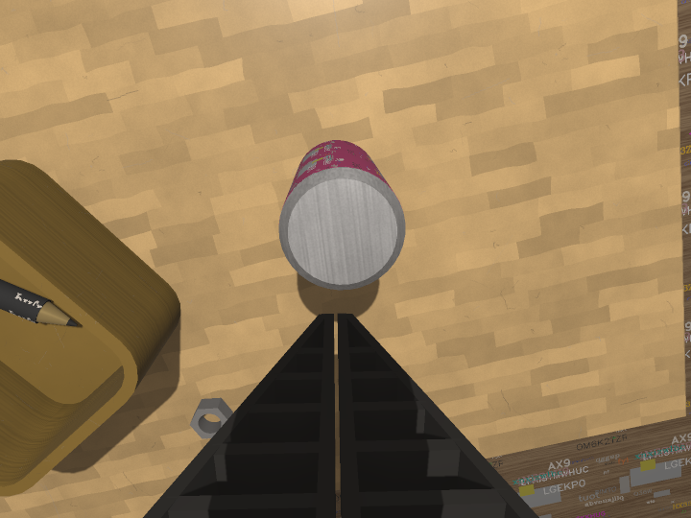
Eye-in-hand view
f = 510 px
### Pixel <223, 331> nearer to the lens than the can at <341, 219>?
no

### camera to pixel <126, 45> distance pls
Report lengths in mm. Roughly is fine.
around 307 mm

### In three-dimensional space, how far apart are the nut at <211, 409> and the can at <341, 219> in mm? Roughly is fine.
around 228 mm

### What's the depth to the nut at <211, 409> in mm? Roughly is fine.
around 371 mm

### Estimate the distance from the camera to the marker at <31, 306>. Report lengths in mm. Roughly is fine.
around 336 mm

### In terms of depth, which comes first from the camera: pixel <534, 453> or pixel <220, 132>?
pixel <220, 132>

